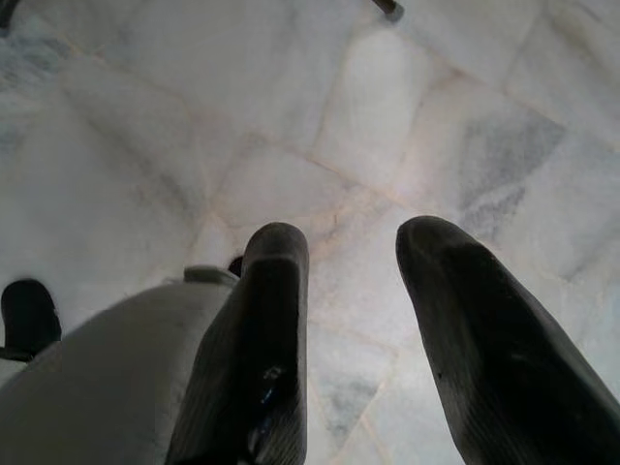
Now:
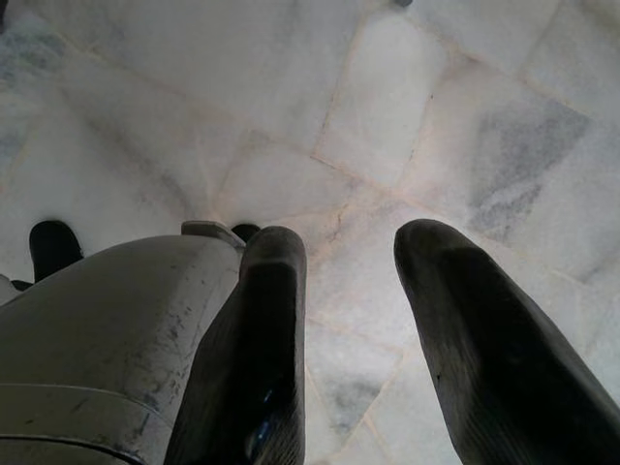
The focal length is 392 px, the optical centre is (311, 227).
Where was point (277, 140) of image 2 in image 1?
[275, 143]
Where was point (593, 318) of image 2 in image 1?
[578, 316]
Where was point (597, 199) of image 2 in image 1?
[576, 201]
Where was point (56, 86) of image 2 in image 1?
[59, 87]
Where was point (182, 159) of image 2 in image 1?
[182, 159]
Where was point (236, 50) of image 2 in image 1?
[237, 57]
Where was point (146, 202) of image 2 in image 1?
[145, 201]
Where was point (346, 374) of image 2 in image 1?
[342, 374]
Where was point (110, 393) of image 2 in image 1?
moved
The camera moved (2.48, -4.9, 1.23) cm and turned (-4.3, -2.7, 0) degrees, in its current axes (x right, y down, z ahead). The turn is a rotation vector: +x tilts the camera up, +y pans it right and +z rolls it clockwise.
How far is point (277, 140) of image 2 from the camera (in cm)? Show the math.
Match in image 1: (275, 143)
Lens distortion: small
With the camera's turn undone = (275, 143) rotated by (4.3, 2.7, 0) degrees = (293, 112)
Parallax in y = 112 - 140 = -28 px
Pixels from centre = 112 - 227 = -115 px
Depth = (focal length * move down - pixels from centre * move ahead) / parallax = (392 * (-4.9) - (-115) * 1.23) / (-28) = (-1920.8 - (-141.45)) / (-28) = -1779.35 / (-28) = 63.5 cm
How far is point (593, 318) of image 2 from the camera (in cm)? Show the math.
Match in image 1: (578, 316)
Lens distortion: small
With the camera's turn undone = (578, 316) rotated by (4.3, 2.7, 0) degrees = (602, 288)
Parallax in y = 288 - 318 = -30 px
Pixels from centre = 288 - 227 = 61 px
Depth = (focal length * move down - pixels from centre * move ahead) / parallax = (392 * (-4.9) - 61 * 1.23) / (-30) = (-1920.8 - 75.03) / (-30) = -1995.83 / (-30) = 66.5 cm
